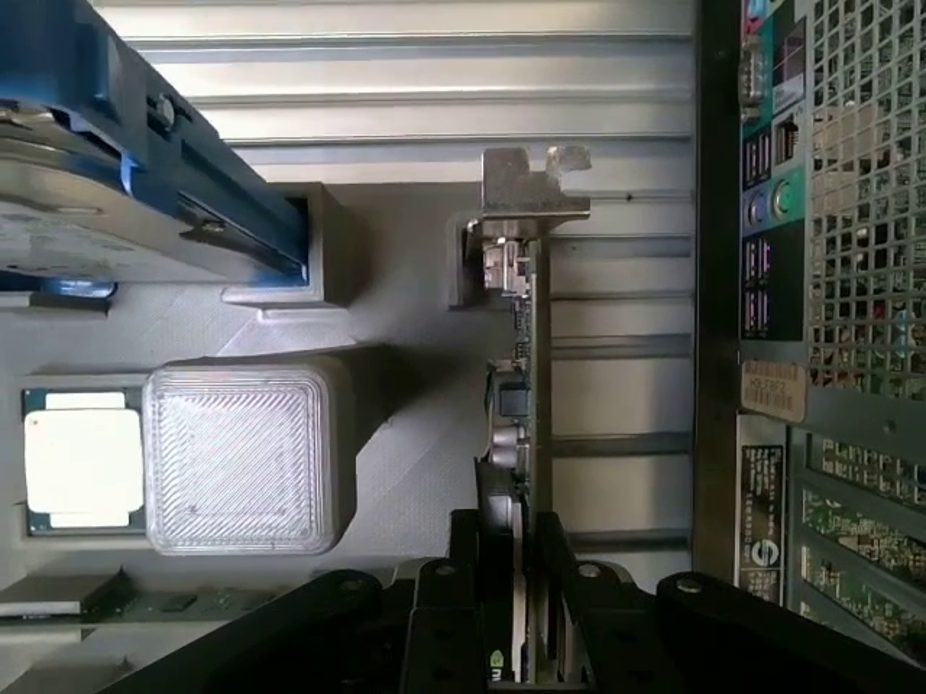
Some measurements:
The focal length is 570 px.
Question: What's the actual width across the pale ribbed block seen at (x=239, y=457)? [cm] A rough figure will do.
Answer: I'd say 3cm.

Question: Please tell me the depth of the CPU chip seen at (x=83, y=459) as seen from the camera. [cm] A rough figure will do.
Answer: About 20cm from the camera.

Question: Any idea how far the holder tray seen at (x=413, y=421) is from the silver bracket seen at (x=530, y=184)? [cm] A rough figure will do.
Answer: approx 12cm

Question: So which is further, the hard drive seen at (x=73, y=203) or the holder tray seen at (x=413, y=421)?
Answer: Farther: the holder tray

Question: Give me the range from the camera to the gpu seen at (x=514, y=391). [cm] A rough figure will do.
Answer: Maybe 15cm.

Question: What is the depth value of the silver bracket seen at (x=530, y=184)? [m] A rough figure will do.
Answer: Its depth is about 0.13m.

